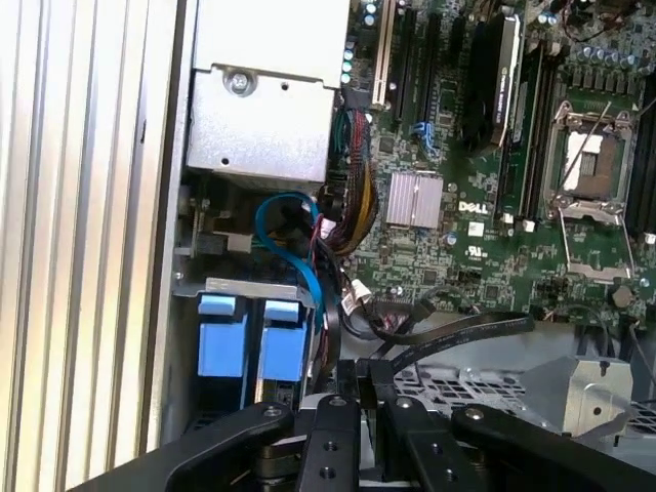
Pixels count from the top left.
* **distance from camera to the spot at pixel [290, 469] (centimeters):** 10.7
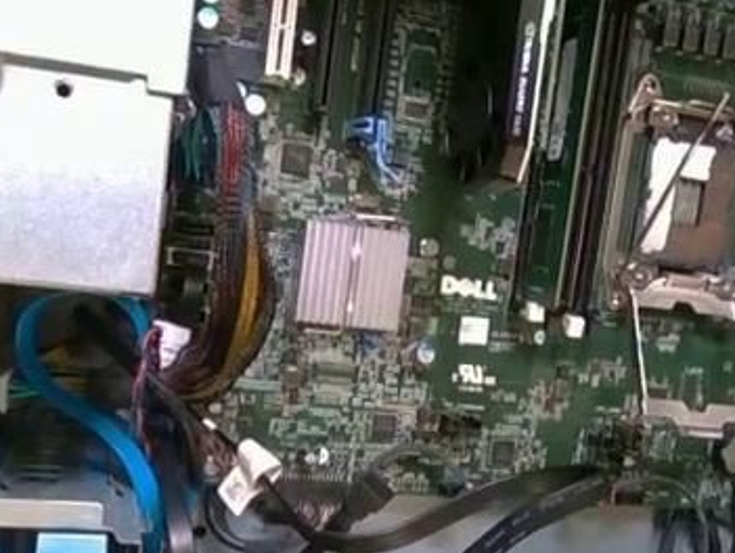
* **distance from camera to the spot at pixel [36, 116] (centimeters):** 17.0
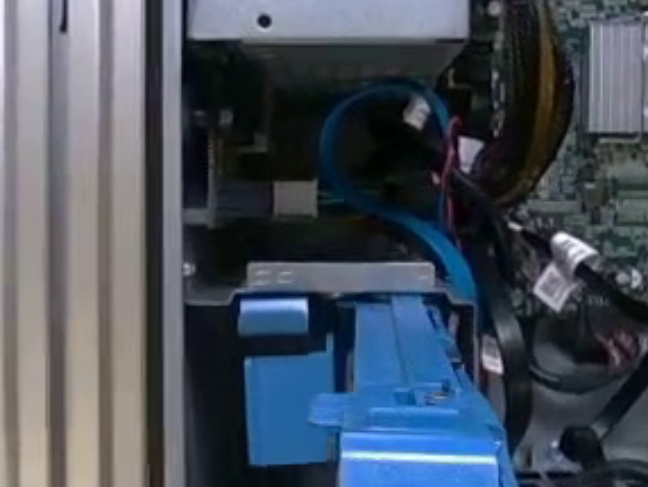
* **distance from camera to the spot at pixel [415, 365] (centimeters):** 16.3
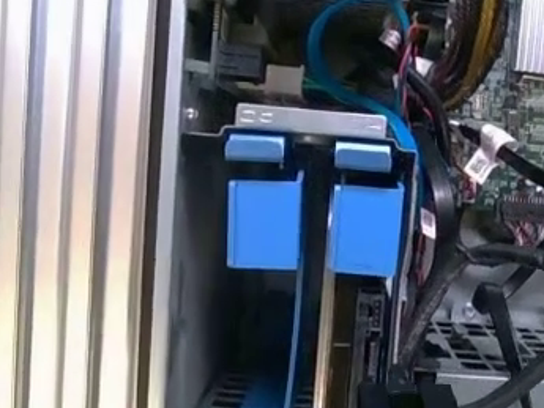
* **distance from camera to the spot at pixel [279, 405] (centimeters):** 25.5
